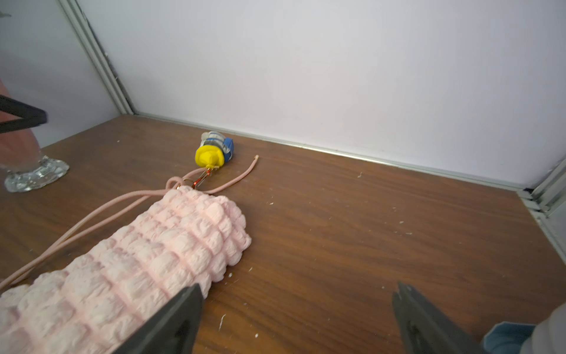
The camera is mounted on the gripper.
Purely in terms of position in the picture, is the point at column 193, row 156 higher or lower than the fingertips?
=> higher
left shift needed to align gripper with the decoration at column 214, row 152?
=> yes
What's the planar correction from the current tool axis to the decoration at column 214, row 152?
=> left: 0.176m and down: 0.065m
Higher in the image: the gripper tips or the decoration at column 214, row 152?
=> the decoration at column 214, row 152
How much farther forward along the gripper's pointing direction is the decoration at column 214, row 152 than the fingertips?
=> around 0.362m
